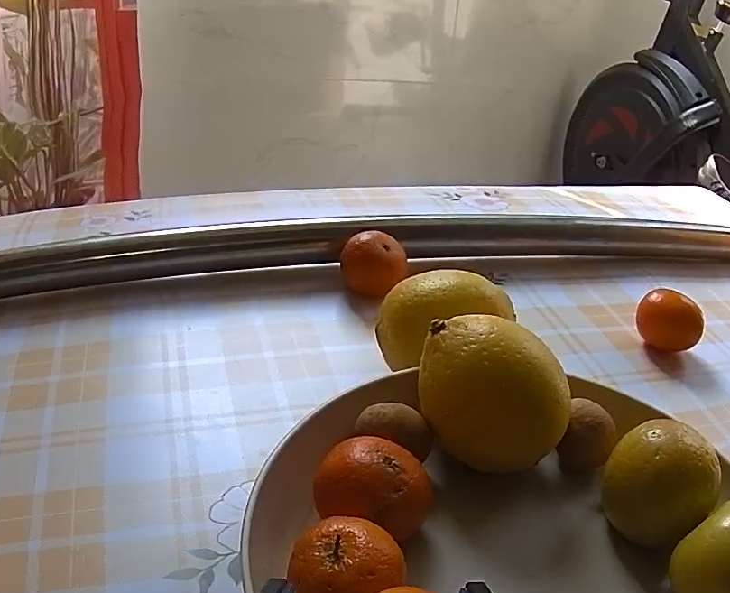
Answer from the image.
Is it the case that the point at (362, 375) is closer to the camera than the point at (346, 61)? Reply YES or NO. YES
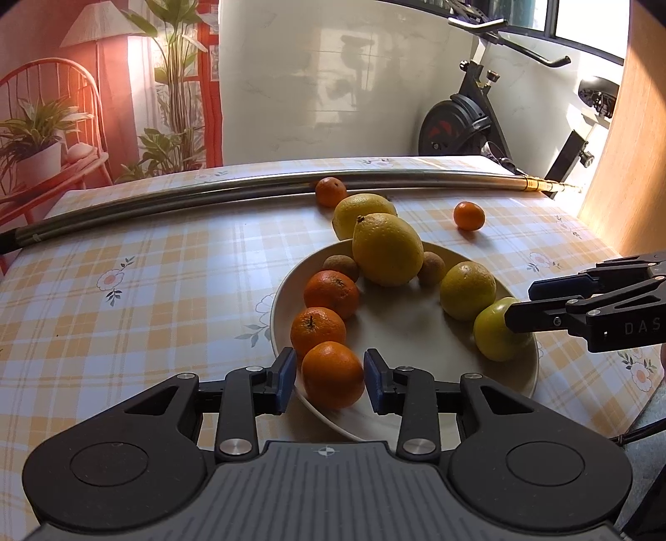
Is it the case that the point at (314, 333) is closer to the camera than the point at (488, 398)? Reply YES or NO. NO
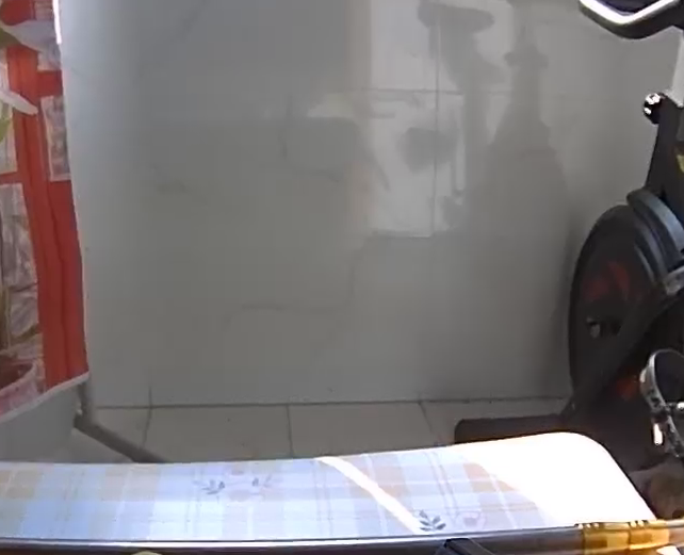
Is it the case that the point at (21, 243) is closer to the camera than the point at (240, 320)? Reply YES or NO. YES
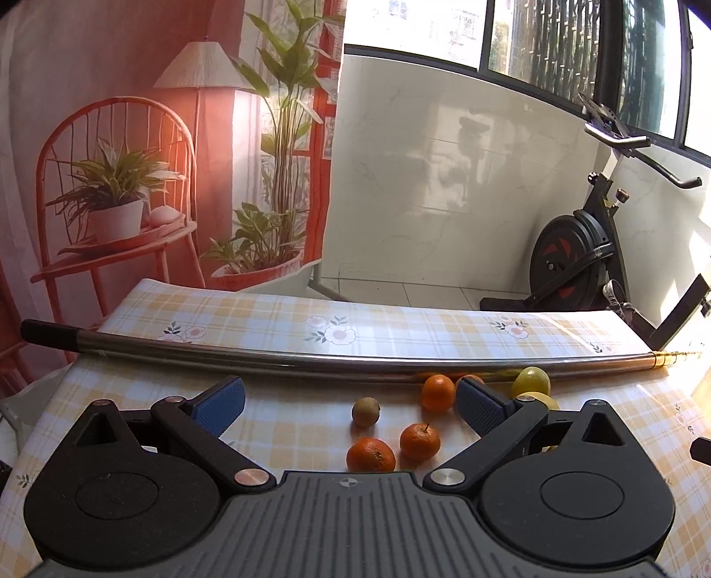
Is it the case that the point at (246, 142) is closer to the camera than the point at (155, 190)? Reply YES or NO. NO
